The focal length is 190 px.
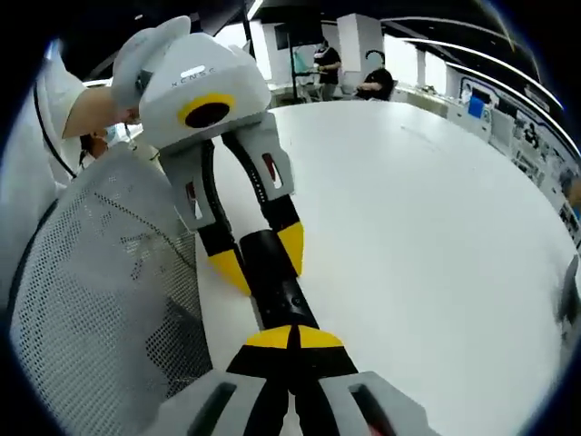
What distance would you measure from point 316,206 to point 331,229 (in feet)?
0.136

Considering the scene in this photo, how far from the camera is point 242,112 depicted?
64 mm

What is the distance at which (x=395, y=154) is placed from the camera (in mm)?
317

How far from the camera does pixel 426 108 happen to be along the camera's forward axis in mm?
1902

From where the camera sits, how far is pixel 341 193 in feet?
0.802

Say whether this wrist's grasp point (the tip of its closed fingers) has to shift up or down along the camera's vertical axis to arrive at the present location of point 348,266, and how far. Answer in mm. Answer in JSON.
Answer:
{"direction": "up", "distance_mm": 24}

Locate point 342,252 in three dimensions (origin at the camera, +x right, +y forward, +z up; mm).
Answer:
(50, 184, -19)

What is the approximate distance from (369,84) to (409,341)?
91.20 inches

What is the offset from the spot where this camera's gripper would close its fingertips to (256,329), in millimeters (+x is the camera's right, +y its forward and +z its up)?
(-40, 14, -24)

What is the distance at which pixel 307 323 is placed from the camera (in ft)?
0.422

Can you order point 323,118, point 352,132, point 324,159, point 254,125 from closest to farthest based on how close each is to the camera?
point 254,125 → point 324,159 → point 352,132 → point 323,118

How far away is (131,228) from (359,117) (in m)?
0.652

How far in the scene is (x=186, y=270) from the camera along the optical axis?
0.236 meters

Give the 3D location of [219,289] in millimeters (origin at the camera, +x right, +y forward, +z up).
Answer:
(-70, 169, -54)

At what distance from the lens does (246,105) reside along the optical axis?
0.200 ft

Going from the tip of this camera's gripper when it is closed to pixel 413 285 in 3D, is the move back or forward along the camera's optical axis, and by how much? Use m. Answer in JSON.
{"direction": "forward", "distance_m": 0.020}

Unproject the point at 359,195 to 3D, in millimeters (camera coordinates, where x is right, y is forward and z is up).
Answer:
(90, 239, 49)

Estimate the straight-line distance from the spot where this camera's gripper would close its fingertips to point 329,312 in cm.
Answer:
2.8

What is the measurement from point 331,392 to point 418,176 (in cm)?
32.9

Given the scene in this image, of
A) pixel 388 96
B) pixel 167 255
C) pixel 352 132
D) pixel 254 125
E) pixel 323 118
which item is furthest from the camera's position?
pixel 388 96

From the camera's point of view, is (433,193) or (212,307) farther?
(433,193)

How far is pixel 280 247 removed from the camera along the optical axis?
16.5 cm

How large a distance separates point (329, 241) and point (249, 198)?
13.0cm

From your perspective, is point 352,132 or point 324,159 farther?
point 352,132

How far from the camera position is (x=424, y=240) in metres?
0.180

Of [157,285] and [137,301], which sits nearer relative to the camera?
[137,301]

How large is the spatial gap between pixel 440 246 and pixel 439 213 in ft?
0.207
